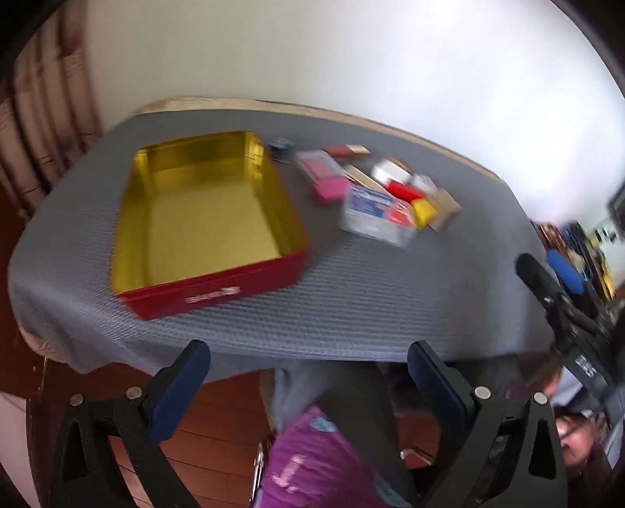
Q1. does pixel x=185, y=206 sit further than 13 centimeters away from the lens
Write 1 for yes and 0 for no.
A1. 1

